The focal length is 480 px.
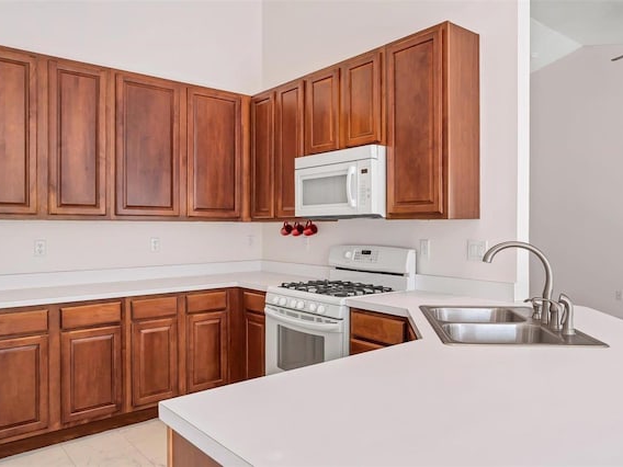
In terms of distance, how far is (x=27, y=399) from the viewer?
269 cm

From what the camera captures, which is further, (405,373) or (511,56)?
(511,56)

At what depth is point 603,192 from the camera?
5.88 m

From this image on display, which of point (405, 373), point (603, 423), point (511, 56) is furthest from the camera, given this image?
point (511, 56)

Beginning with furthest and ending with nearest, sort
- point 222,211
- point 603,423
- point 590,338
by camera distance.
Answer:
point 222,211
point 590,338
point 603,423

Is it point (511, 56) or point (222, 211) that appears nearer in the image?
point (511, 56)

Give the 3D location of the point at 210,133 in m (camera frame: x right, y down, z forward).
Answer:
(-0.76, -0.75, 3.62)

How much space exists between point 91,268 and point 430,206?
2388mm

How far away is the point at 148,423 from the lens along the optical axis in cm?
315

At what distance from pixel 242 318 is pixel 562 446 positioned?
2822 millimetres

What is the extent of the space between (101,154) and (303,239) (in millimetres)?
1607

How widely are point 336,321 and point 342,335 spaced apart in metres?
0.08

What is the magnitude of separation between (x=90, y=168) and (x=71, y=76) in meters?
0.57

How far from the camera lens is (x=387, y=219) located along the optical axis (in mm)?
2923

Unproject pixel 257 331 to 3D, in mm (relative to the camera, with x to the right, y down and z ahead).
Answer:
(-378, 685, 3348)

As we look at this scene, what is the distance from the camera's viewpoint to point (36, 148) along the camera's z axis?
2.86 meters

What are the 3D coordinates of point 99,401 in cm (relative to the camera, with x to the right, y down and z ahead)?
(-128, 102, 292)

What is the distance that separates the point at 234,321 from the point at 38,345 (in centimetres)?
123

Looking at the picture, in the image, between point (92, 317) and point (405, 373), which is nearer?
point (405, 373)

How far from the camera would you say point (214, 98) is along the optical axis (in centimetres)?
363

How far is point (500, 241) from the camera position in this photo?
8.43 ft

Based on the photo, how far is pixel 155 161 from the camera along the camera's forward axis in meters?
3.35

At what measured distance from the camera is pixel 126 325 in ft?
9.87
